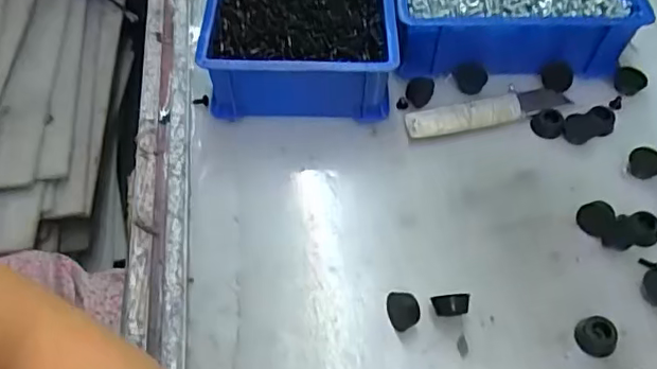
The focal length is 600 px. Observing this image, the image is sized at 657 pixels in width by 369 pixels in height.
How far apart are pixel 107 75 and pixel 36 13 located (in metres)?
0.15

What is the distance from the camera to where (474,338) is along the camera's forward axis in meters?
0.38

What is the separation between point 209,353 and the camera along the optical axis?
1.228ft

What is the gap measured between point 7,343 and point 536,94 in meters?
0.41

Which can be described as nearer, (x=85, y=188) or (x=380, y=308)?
(x=380, y=308)

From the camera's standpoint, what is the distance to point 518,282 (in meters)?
0.40

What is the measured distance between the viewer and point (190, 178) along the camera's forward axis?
1.467ft

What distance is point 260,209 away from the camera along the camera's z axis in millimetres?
437

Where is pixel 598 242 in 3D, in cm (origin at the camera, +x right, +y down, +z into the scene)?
(18.5, 4.0, 41.3)

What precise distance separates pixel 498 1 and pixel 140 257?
33.4cm

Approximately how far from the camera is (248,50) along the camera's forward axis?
0.43 m

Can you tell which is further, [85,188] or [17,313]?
[85,188]

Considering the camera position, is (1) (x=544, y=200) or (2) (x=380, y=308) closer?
(2) (x=380, y=308)

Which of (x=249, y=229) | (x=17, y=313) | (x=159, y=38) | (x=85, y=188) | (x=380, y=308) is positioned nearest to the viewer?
(x=17, y=313)

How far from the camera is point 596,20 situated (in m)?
0.46

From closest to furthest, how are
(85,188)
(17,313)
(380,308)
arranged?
(17,313) → (380,308) → (85,188)

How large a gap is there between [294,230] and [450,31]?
192 mm

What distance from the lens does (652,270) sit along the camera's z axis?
396 millimetres

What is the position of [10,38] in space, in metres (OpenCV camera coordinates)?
(-0.515, -0.236, 0.966)

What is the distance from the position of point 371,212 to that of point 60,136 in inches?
25.86

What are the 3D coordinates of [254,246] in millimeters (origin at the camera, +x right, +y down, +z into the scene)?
(-51, 43, 420)

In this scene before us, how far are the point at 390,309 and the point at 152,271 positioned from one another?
160 millimetres

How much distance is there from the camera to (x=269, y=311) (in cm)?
39.2
